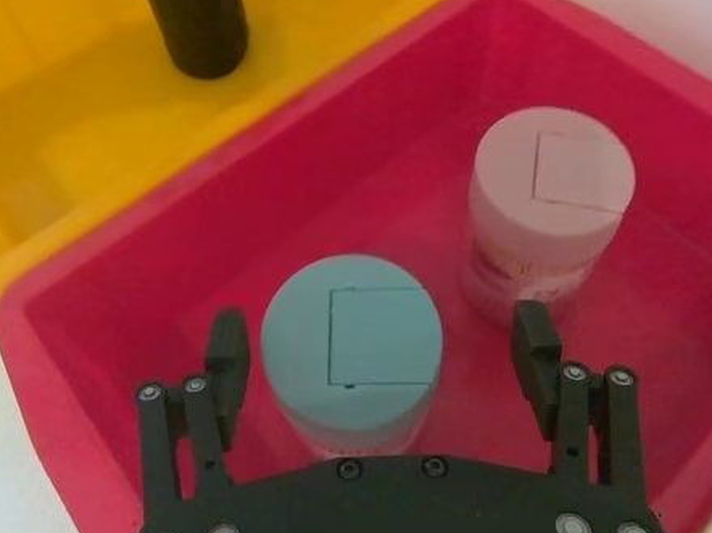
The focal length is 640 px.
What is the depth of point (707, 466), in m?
0.158
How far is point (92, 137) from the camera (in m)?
0.322
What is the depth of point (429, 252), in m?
0.277
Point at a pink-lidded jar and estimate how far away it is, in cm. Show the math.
Position in the image: (554, 174)
Opposite edges: (470, 205), (616, 231)
Span in pixels = √((616 - 470)² + (231 - 205)²) = 148 px
True span ≈ 4.5 cm
Depth = focal length · true span / span in pixels = 640 · 4.5 / 148 = 19.5 cm
